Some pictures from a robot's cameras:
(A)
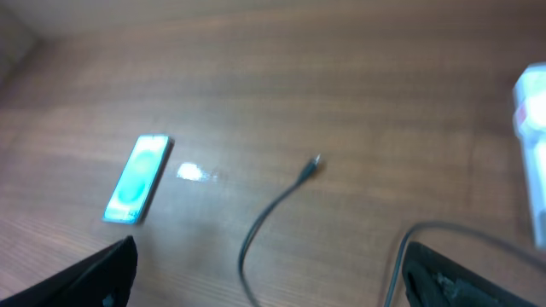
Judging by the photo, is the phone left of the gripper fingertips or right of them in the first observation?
Left
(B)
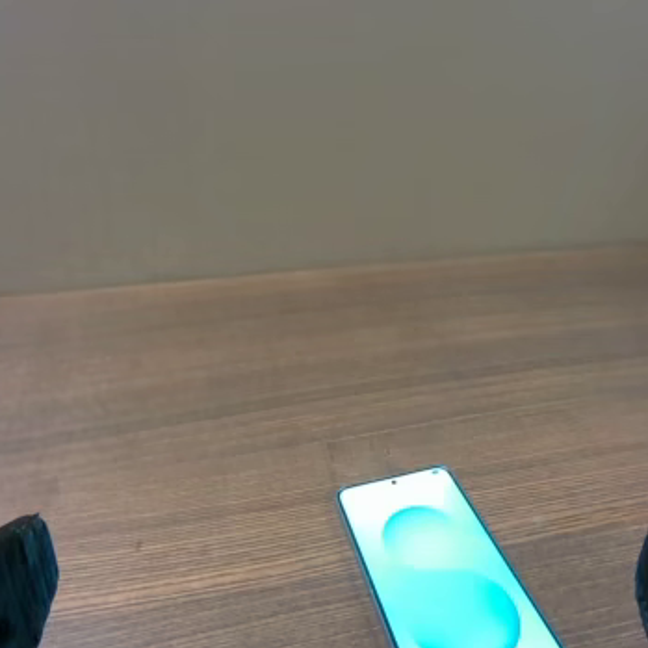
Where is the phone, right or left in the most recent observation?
Right
